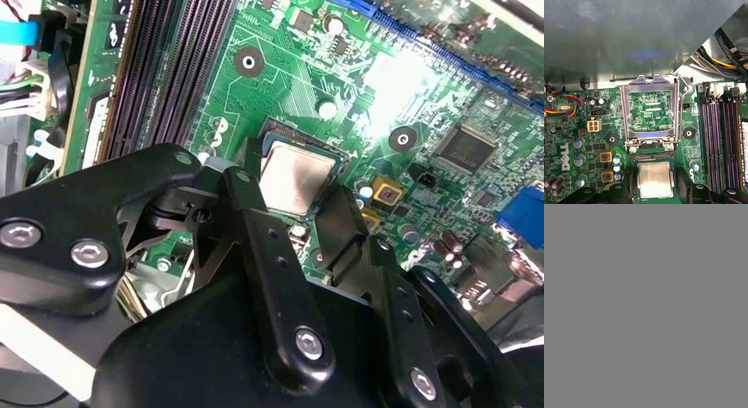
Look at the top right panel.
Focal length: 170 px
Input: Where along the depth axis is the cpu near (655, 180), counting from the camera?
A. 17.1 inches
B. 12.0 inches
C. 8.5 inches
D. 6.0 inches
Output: D. 6.0 inches
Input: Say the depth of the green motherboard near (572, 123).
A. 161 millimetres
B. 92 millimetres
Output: A. 161 millimetres
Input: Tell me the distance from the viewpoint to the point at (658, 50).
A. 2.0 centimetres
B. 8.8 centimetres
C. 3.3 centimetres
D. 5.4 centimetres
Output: B. 8.8 centimetres
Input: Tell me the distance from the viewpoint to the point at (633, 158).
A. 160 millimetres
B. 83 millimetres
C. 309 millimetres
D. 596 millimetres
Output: A. 160 millimetres
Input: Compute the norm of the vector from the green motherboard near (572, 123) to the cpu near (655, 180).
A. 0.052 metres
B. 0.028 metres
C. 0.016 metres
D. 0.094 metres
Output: D. 0.094 metres
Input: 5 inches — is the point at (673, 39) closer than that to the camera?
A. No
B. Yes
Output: B. Yes
